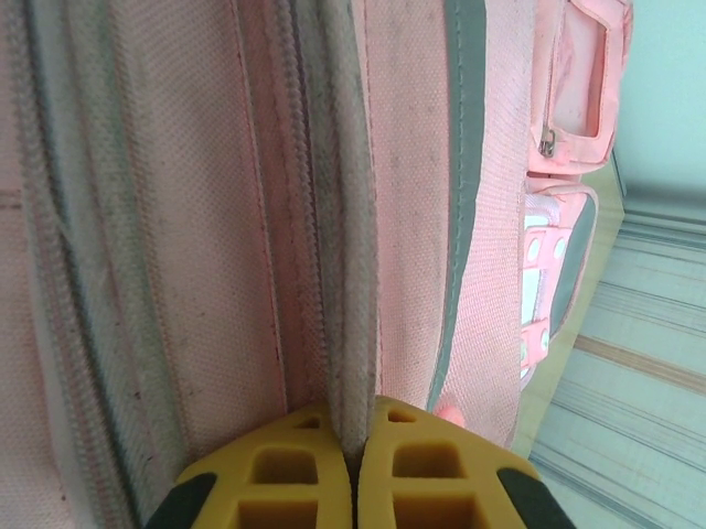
The depth of point 160,272 is 6.8cm.
The student bag at pixel 419,165 is at a depth of 9.8cm.
Along the camera's viewing axis, point 333,327 is 7.5cm out.
Between point 696,400 and point 81,470, the lens is nearest to point 81,470.
The Euclidean distance from the student bag at pixel 419,165 to point 81,470 measures 8.7cm.
Point 333,327 and point 696,400 sit about 81.4cm from each other.
